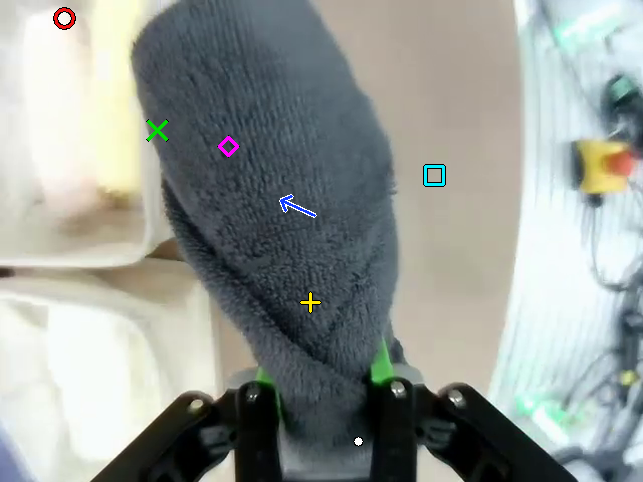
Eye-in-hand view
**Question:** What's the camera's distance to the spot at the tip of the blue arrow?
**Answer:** 9.3 cm

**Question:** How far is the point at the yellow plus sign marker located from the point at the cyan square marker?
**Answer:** 26.6 cm

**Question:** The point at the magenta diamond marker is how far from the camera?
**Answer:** 8.6 cm

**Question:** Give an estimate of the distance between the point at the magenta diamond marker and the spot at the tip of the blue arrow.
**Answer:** 2.0 cm

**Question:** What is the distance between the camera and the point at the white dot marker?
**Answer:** 11.4 cm

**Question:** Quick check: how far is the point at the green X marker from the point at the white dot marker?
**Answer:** 11.7 cm

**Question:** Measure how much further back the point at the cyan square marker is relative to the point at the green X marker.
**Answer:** 24.5 cm

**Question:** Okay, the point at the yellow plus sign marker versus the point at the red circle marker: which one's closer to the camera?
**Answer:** the point at the yellow plus sign marker

